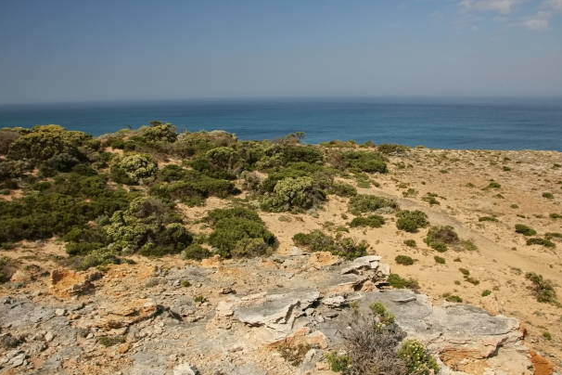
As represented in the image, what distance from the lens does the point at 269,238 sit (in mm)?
16811

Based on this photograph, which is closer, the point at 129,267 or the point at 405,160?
the point at 129,267

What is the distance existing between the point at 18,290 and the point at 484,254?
66.1ft

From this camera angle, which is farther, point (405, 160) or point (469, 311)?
point (405, 160)

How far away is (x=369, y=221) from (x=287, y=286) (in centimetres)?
1029

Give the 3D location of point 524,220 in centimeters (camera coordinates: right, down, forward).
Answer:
(1638, 221, 2189)

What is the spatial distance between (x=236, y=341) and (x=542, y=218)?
929 inches

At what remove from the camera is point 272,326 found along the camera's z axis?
331 inches

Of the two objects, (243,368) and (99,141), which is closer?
(243,368)

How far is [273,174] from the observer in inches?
988

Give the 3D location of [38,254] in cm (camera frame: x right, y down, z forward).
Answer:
(-1029, 285, 1375)

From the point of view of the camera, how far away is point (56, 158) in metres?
23.1

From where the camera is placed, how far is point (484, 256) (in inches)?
663

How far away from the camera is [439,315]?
9.32 metres

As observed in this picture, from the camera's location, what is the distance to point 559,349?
407 inches

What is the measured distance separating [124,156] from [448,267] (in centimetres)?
2376

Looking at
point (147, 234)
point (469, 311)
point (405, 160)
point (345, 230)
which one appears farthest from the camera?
point (405, 160)

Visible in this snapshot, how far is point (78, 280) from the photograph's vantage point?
1012 centimetres

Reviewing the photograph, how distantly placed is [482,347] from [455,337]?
25.2 inches

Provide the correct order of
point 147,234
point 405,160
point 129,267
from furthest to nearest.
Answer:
point 405,160
point 147,234
point 129,267

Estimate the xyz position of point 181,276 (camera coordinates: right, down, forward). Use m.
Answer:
(-3.61, 3.20, 11.73)

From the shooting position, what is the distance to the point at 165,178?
945 inches

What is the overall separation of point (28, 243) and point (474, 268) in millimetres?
20719
